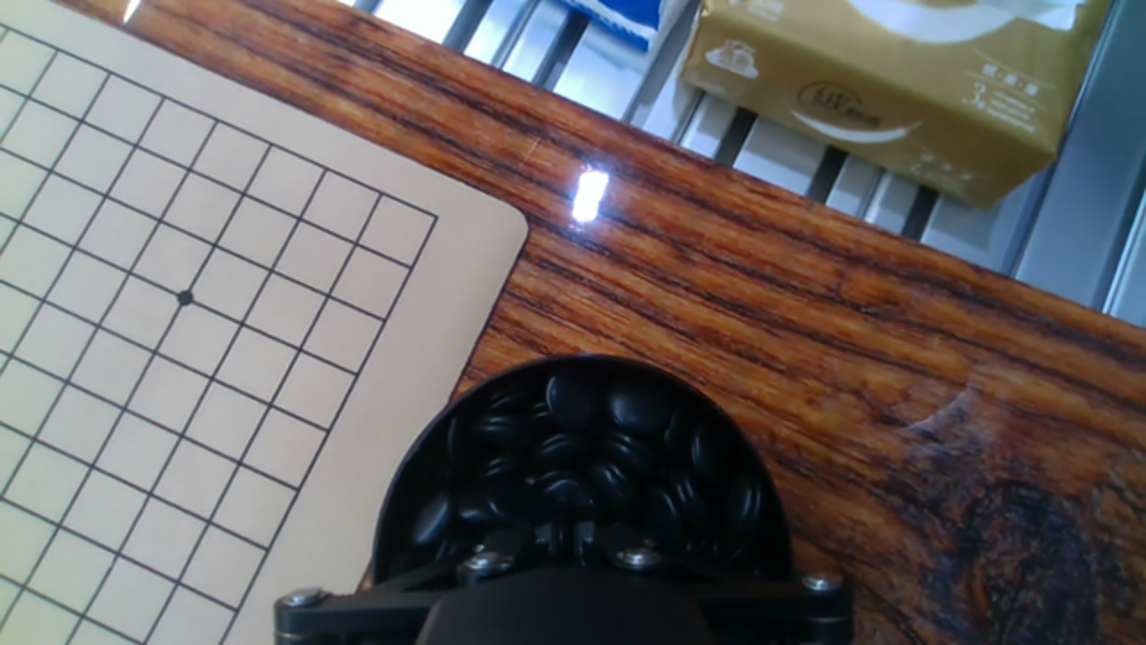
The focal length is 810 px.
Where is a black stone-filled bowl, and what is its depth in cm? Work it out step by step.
Position in the image: (582, 439)
Opposite edges: (399, 470), (764, 466)
Size in pixels = √((764 - 399)² + (470 - 466)²) = 365 px
Actual size ≈ 11.4 cm
Distance = focal length × actual size / size in pixels = 810 × 11.4 / 365 = 25.3 cm
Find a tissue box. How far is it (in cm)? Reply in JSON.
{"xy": [928, 83], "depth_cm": 27.6}
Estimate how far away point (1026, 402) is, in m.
0.310
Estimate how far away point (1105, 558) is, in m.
0.299
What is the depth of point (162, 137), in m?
0.317
